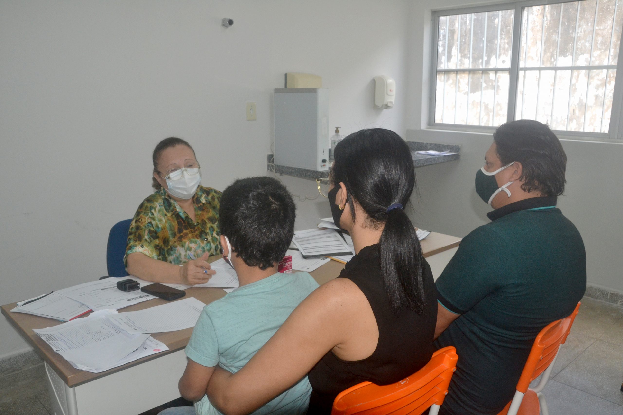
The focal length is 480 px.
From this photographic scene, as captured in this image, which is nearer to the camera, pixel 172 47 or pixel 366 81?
pixel 172 47

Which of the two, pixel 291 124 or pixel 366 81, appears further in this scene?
pixel 366 81

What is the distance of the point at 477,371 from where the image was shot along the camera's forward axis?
131 centimetres

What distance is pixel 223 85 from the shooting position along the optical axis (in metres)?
3.08

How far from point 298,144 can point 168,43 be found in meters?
1.02

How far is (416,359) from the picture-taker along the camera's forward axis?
1014mm

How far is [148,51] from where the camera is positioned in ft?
8.87

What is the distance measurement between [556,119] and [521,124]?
7.99 feet

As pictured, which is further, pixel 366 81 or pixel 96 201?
pixel 366 81

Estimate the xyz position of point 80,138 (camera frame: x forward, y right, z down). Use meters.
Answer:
(2.52, -1.22, -0.36)

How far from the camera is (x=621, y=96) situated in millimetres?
3246

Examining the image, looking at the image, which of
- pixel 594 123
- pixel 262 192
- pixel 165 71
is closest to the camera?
pixel 262 192

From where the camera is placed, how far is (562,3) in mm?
3463

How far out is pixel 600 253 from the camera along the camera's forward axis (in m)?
3.35

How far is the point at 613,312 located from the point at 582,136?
126 centimetres

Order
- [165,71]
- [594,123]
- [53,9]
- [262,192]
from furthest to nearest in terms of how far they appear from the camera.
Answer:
[594,123] > [165,71] > [53,9] > [262,192]

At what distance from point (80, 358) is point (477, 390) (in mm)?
1057

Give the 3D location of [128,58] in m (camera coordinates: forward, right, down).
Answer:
(2.63, -1.01, -0.82)

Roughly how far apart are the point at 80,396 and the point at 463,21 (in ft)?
13.0

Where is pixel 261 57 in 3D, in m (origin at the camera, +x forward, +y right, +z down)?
(3.25, -0.34, -1.02)

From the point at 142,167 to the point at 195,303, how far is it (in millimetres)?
1476

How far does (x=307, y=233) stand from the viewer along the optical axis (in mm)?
2293

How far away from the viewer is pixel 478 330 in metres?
1.31
